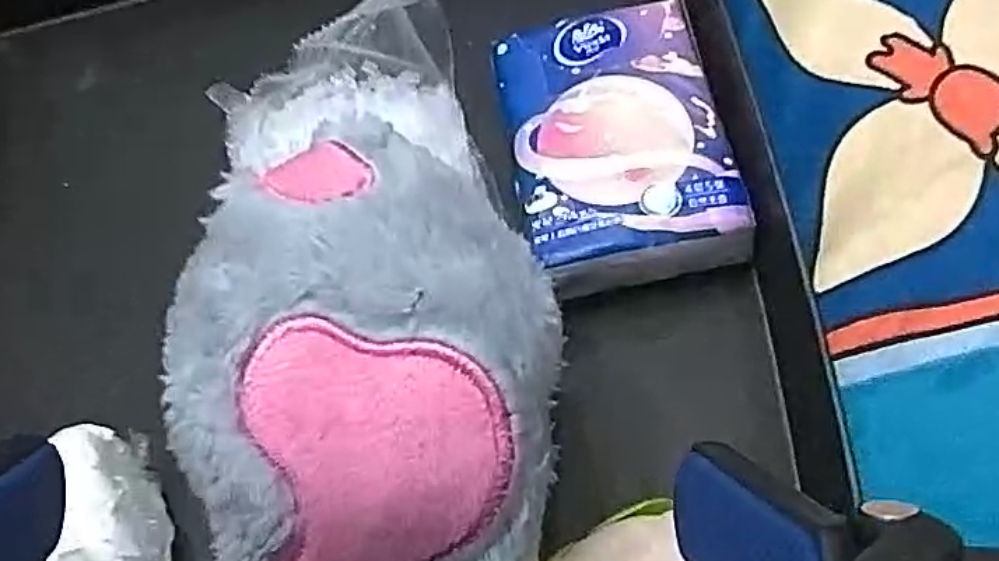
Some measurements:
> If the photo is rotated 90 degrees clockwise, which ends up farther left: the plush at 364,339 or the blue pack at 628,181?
the plush
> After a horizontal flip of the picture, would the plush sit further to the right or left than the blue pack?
right
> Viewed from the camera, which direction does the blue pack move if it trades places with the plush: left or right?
left
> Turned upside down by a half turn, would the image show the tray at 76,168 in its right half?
yes
